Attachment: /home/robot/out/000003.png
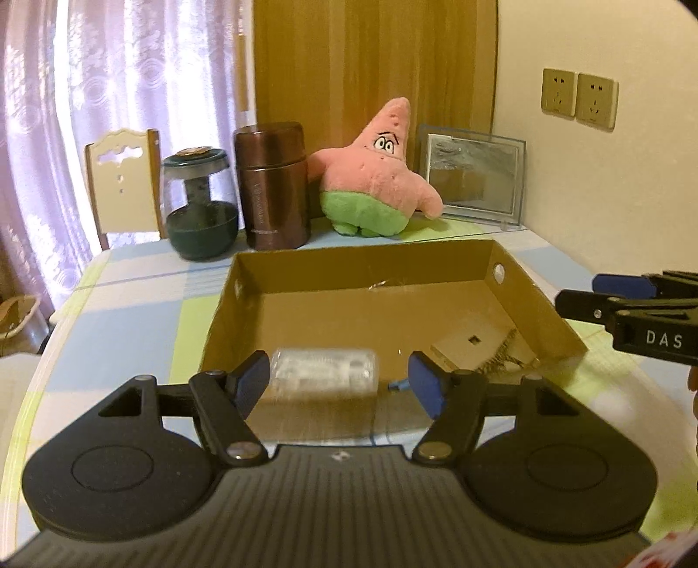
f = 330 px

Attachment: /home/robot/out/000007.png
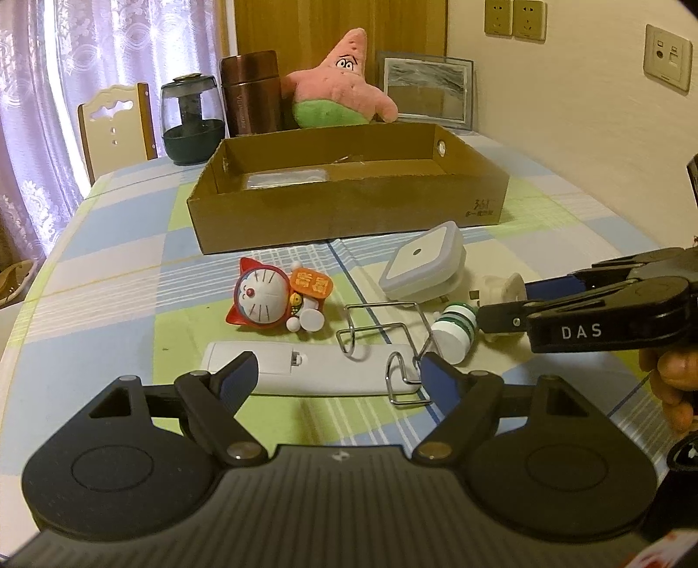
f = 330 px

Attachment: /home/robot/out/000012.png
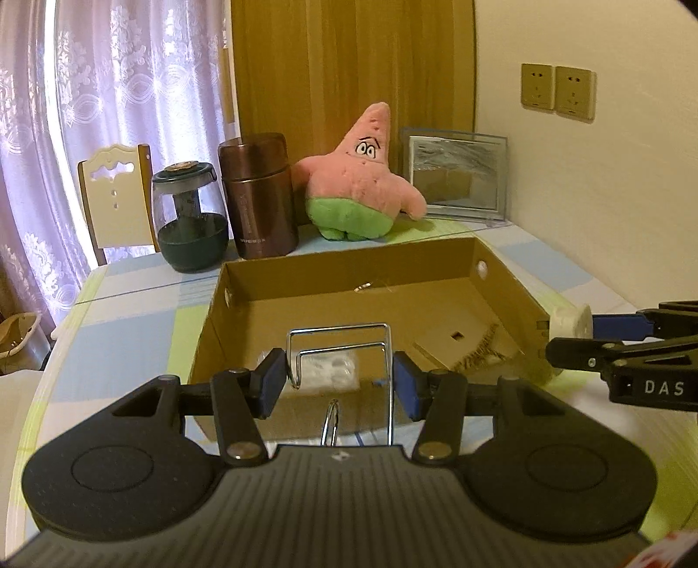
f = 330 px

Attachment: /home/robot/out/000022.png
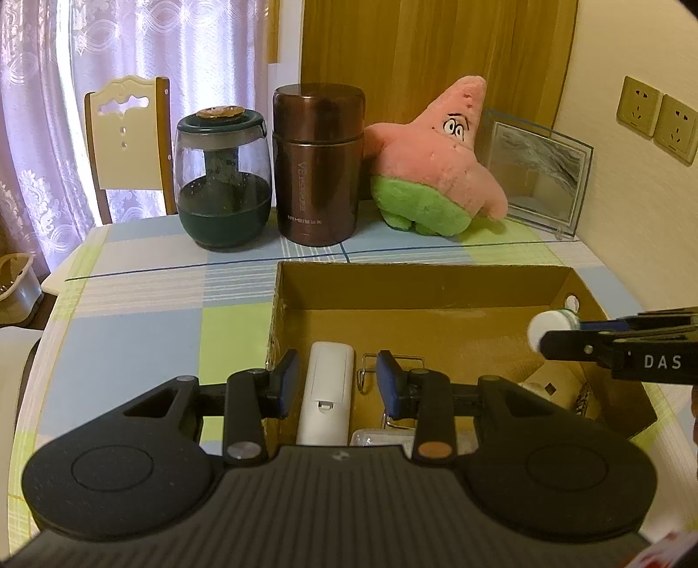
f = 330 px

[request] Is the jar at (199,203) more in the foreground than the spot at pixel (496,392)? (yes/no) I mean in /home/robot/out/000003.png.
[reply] no
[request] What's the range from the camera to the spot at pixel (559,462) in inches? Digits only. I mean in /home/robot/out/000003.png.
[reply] 2
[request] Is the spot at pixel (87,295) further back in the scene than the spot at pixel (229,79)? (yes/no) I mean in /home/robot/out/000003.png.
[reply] no
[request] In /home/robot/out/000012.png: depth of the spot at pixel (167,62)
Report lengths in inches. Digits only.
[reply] 38
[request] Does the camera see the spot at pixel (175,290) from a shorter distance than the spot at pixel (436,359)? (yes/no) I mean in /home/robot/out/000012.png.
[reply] no
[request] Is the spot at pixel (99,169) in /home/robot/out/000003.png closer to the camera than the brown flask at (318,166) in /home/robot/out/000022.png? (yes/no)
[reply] no
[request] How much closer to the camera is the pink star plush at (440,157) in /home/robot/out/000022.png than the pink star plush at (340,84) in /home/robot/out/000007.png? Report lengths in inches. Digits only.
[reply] 6
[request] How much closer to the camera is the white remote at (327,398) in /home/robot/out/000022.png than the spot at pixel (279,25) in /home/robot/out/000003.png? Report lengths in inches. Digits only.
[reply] 6
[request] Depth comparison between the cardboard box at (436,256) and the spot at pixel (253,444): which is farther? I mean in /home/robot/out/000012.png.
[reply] cardboard box at (436,256)
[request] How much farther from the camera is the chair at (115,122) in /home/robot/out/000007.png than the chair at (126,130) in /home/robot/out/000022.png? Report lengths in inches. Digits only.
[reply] 5
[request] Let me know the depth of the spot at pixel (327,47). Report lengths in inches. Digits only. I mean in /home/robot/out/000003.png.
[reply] 18
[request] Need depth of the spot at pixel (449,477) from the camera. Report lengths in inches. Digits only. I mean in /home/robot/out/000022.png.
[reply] 2
